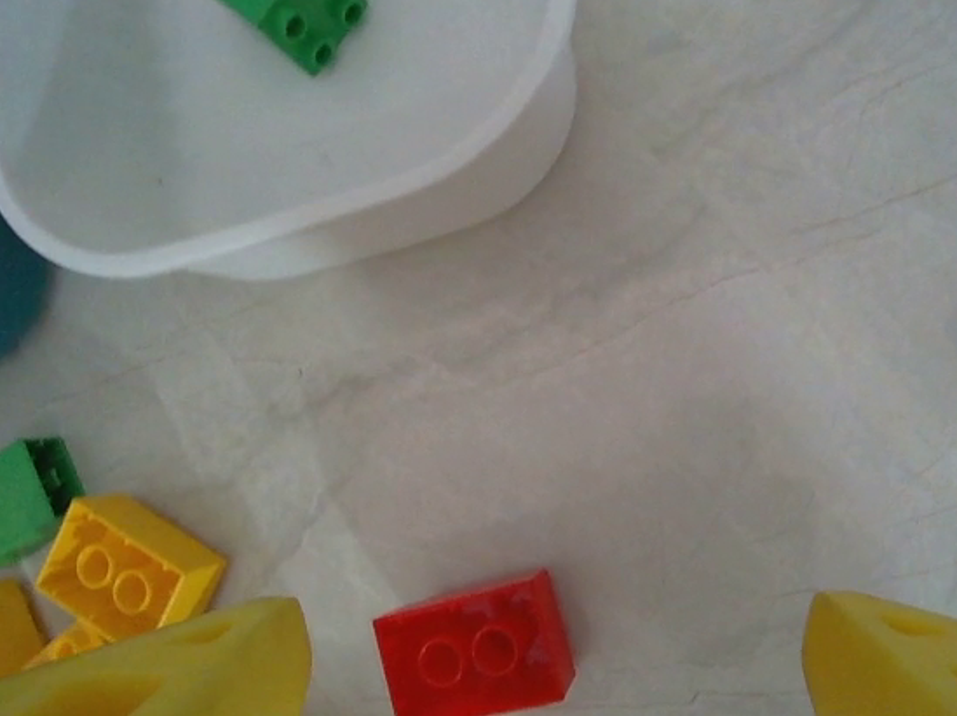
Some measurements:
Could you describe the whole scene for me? A pale, marble-like surface has a white container on it with a green toy brick inside. Red, yellow and green bricks lie outside the container, and part of something blue shows at the left edge. Two yellow gripper fingers reach in from the bottom corners.
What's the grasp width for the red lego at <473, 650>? 3.2 cm
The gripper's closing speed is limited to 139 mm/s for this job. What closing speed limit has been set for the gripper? The gripper's closing speed is limited to 139 mm/s.
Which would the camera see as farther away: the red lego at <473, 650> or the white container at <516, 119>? The red lego
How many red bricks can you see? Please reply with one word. One
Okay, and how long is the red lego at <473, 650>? 5.1 cm
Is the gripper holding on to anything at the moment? No, its fingers are open and nothing is held between them.
